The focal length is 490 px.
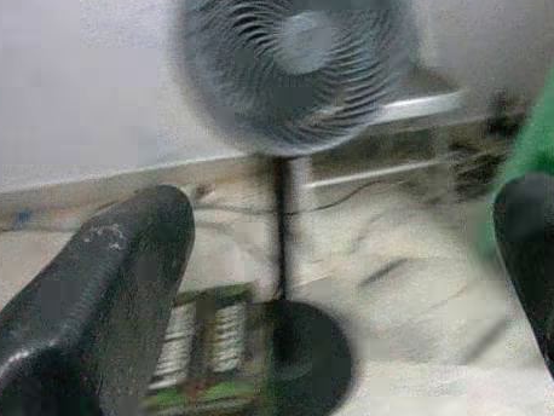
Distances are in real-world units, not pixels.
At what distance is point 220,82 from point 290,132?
3.77 inches

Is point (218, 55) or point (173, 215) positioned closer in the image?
point (173, 215)

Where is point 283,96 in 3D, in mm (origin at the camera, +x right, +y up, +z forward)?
(7, 124, 542)

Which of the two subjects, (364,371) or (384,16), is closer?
(384,16)

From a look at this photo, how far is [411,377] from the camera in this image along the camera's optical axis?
3.065ft

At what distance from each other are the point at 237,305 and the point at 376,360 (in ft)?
0.989

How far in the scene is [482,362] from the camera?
0.955 m

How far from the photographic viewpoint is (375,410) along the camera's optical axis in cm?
88.9

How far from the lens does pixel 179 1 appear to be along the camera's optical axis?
1.569 ft

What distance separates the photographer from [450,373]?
3.079ft

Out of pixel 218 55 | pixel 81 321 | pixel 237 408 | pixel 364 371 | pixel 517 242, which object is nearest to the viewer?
pixel 81 321

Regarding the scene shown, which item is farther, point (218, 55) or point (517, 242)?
point (218, 55)

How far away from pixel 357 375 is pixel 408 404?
10.4 cm

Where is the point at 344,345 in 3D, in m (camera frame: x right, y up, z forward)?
(0.132, -0.269, 0.973)

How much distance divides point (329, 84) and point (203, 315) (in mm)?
508

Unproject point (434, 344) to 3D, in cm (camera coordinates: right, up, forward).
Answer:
(32.0, -27.6, 98.9)

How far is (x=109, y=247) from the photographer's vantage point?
7.0 cm

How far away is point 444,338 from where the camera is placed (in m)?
0.999

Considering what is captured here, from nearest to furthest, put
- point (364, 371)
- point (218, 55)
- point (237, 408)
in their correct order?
point (218, 55), point (237, 408), point (364, 371)

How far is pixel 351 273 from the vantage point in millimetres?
1144

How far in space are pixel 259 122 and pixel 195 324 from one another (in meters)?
0.460

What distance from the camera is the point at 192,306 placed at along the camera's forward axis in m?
0.903

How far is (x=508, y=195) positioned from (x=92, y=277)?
0.251ft
